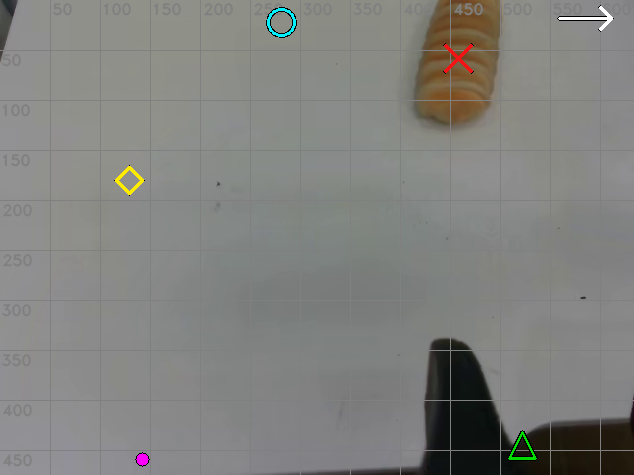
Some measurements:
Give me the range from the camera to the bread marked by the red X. 20.2 inches.
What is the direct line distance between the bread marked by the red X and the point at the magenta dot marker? 15.6 inches.
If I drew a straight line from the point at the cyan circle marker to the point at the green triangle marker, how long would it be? 17.0 inches.
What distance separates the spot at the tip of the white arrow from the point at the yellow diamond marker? 18.4 inches.
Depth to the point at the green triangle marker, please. 16.1 inches.
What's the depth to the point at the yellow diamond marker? 20.2 inches.
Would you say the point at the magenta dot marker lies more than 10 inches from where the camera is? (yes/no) Yes.
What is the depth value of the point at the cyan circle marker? 23.3 inches.
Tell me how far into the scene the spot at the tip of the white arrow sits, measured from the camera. 22.7 inches.
